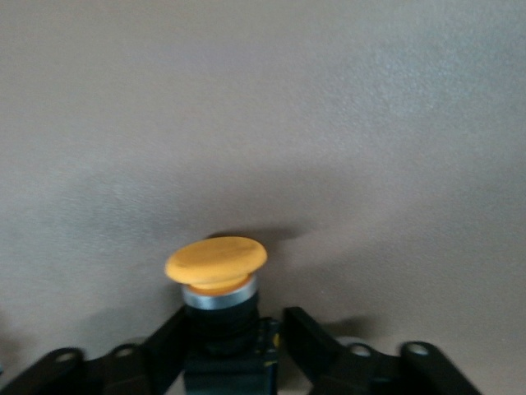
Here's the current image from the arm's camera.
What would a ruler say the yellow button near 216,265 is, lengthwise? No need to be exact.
Approx. 4 centimetres
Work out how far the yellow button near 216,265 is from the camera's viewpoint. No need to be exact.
Approx. 12 centimetres
